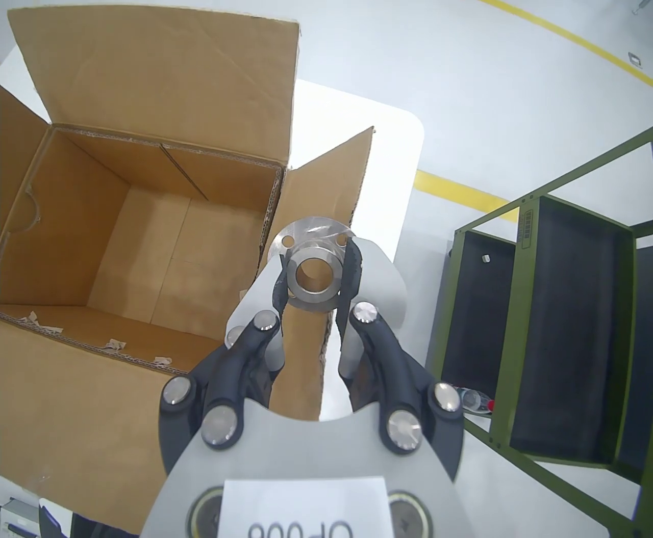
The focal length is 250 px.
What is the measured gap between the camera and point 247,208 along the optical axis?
0.42 meters

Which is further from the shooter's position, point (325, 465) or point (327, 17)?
point (327, 17)

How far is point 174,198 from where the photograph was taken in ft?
1.39

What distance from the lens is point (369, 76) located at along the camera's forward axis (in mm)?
1145

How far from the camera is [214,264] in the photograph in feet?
1.33

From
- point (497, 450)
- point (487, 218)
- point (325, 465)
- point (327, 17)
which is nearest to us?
point (325, 465)

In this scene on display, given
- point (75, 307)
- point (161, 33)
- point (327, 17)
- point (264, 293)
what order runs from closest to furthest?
point (264, 293), point (161, 33), point (75, 307), point (327, 17)

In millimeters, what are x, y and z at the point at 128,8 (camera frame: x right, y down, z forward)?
(-161, -220, 186)

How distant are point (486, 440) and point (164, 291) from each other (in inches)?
30.71

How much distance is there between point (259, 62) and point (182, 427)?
0.26 m

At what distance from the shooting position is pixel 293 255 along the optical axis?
0.13m

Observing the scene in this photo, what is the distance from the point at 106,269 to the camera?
39.8 cm

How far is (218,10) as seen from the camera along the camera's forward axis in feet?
0.60

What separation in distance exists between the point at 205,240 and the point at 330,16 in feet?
4.79

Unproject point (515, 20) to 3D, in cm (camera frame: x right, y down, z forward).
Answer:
(117.5, -142.1, 123.9)

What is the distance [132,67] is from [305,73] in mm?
1163

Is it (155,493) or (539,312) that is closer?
(155,493)

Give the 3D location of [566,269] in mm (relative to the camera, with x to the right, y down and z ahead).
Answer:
(699, 20, 632)

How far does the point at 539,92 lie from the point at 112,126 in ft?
6.19

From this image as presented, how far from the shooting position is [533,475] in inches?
16.71

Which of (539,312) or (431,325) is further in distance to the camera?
(431,325)

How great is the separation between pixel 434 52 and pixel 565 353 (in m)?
1.45

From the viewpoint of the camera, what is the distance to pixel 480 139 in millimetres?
1146
